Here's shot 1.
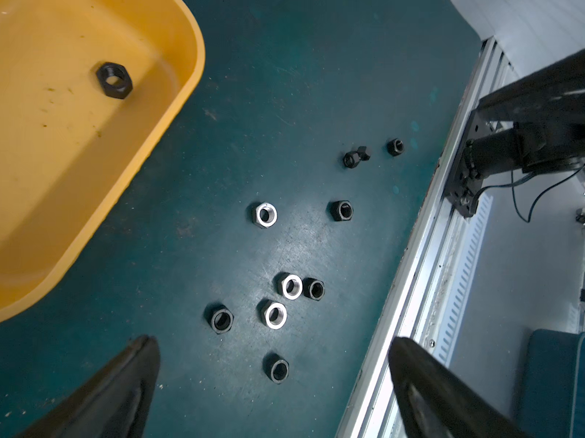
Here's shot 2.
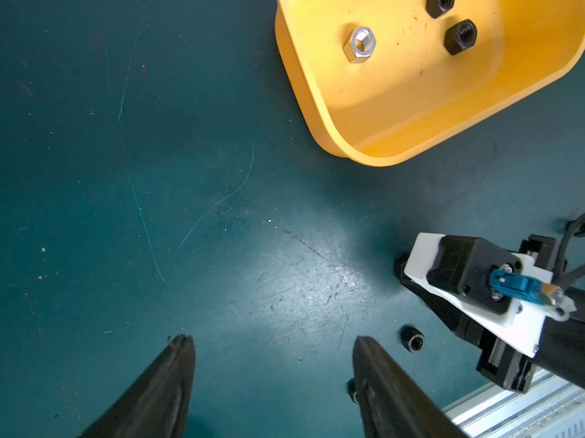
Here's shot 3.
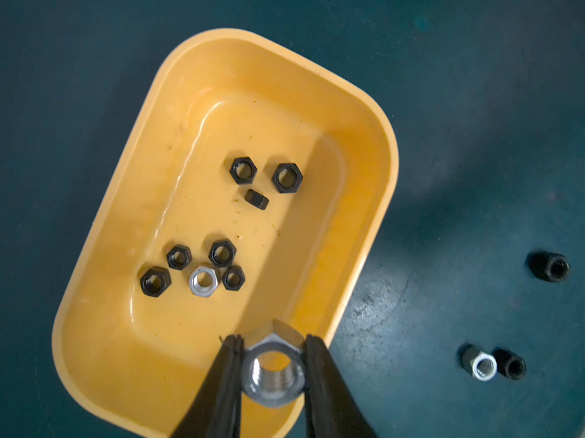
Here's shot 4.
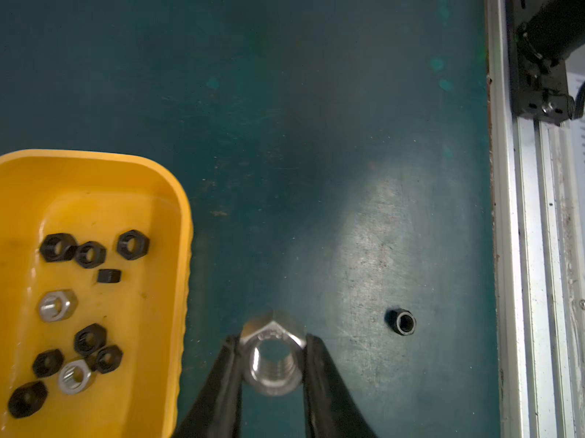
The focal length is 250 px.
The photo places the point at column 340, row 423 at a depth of 6.1 cm.
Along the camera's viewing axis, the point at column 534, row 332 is 28.5 cm out.
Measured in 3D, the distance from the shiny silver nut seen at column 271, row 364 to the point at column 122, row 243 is 19.1 cm.
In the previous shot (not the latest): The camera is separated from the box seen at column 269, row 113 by 21.0 cm.
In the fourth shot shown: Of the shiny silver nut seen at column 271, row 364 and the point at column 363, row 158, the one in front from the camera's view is the shiny silver nut seen at column 271, row 364.
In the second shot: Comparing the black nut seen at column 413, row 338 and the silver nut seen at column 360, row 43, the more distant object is the black nut.
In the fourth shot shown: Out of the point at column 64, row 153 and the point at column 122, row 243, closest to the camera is the point at column 64, row 153.
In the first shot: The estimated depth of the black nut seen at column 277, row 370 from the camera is 25.4 cm.
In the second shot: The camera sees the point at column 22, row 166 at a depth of 17.5 cm.
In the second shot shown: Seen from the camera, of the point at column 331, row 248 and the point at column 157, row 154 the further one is the point at column 331, row 248.
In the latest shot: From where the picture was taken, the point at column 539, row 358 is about 28.1 cm away.
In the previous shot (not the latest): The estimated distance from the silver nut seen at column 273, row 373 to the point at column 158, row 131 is 15.2 cm.
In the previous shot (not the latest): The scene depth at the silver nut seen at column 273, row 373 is 9.5 cm.
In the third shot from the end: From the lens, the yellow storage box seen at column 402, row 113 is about 24.7 cm away.
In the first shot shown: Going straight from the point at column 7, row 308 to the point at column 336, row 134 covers 32.6 cm.
